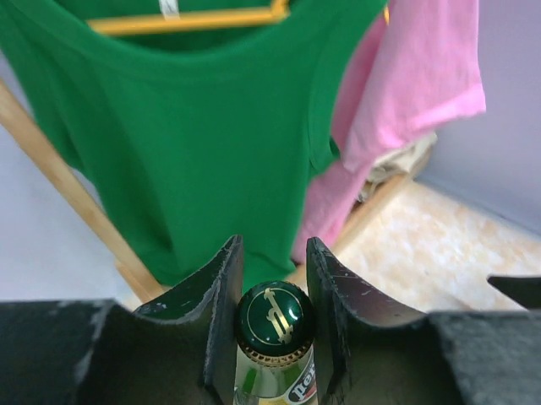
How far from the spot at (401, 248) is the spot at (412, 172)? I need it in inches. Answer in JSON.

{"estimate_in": 6.1}

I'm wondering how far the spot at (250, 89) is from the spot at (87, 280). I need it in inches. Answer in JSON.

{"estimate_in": 17.0}

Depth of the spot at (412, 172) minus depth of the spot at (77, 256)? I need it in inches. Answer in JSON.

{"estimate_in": 5.6}

